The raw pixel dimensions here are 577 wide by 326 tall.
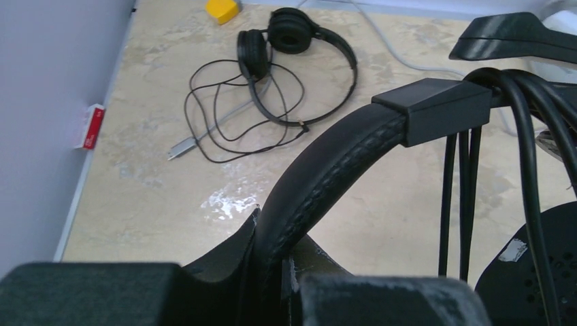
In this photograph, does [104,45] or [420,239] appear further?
[104,45]

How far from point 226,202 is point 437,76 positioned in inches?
14.68

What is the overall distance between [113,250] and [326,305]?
0.471 m

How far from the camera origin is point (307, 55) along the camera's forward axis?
18.46 inches

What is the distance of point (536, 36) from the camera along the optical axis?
0.260 ft

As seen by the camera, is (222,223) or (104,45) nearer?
(222,223)

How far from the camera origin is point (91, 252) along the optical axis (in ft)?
1.355

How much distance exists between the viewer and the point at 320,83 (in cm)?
45.7

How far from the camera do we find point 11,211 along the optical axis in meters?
0.379

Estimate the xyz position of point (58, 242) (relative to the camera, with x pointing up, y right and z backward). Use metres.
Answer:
(-0.115, -0.350, -0.432)

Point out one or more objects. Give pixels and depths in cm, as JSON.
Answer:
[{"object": "black headphones", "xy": [320, 176], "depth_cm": 7.7}]

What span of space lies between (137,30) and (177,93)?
0.148 meters

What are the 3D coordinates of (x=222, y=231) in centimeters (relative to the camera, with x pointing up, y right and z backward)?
(-9.2, -10.0, -41.2)

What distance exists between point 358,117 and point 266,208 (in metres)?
0.039

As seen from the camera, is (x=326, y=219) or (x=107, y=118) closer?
(x=326, y=219)

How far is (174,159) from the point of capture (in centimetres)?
44.0

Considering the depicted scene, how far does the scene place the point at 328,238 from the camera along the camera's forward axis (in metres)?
0.403

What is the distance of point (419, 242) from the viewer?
1.301 ft
